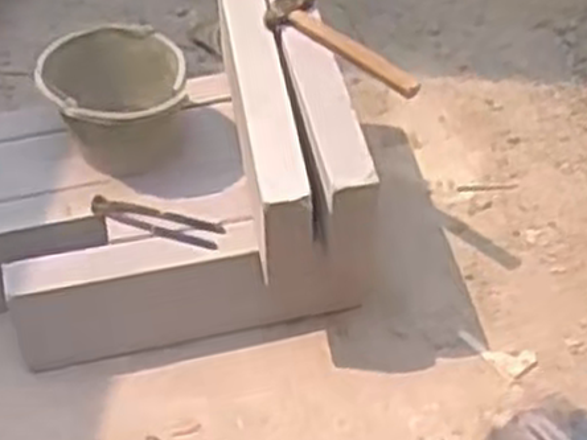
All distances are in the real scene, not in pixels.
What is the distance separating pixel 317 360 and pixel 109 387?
1.134 feet

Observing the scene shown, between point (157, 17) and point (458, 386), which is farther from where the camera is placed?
point (157, 17)

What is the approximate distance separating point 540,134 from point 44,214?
1.013 metres

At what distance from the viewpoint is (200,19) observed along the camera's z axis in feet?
7.436

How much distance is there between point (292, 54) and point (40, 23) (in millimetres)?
934

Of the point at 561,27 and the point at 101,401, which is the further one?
the point at 561,27

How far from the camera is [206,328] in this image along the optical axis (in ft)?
5.595

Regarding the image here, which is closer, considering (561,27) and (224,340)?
(224,340)

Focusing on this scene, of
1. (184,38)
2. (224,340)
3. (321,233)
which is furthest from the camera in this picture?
(184,38)

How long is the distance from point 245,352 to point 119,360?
0.676ft

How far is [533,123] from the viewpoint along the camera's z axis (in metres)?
2.137

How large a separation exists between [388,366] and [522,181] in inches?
20.49

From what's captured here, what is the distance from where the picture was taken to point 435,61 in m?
2.305

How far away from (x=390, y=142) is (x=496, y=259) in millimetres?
329

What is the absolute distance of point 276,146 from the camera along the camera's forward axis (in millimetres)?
1545

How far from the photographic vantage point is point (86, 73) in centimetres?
176.2

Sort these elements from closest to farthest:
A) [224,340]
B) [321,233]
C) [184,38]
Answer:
[321,233], [224,340], [184,38]

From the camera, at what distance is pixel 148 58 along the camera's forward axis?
1.767 m

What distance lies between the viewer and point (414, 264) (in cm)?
191.9

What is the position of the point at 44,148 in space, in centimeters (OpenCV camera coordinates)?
(-43.3, -12.4, 182.2)

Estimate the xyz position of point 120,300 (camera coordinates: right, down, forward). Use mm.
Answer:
(-278, 130, 1673)

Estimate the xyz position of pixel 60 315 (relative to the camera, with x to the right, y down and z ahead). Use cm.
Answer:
(-37.2, 15.2, 165.6)

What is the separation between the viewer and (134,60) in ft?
5.804
